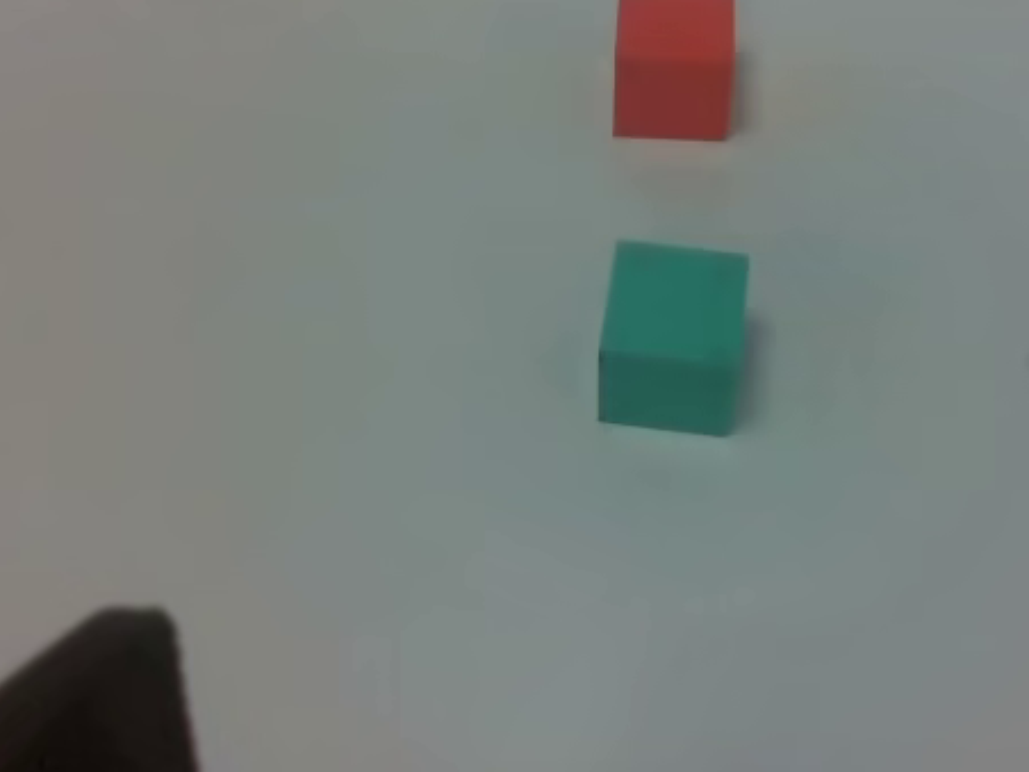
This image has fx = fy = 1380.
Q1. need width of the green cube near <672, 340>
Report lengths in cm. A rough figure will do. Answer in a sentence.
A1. The real width of the green cube near <672, 340> is roughly 4 cm.

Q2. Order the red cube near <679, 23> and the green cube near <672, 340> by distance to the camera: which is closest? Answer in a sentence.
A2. When the red cube near <679, 23> and the green cube near <672, 340> are compared by distance to the camera, the closer is the green cube.

